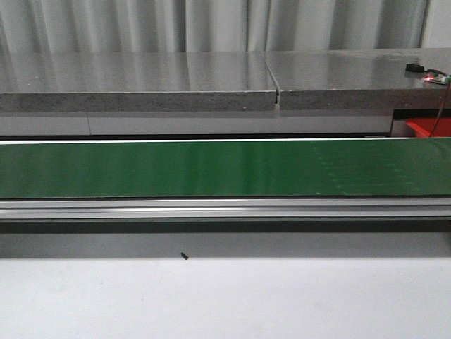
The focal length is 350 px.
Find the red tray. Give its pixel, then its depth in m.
(423, 126), 0.662 m
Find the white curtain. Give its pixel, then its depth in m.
(27, 26), 1.271 m
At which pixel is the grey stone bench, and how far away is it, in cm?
(322, 92), 63.4 cm
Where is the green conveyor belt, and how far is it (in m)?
(403, 167), 0.388 m
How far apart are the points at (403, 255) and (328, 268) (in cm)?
8.4
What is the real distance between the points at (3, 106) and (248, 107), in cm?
47.3
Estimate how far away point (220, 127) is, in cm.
69.1
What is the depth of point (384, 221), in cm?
41.0
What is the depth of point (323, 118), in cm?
67.2
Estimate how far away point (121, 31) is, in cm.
131.7
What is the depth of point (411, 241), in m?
0.377
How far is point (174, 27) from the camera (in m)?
1.218
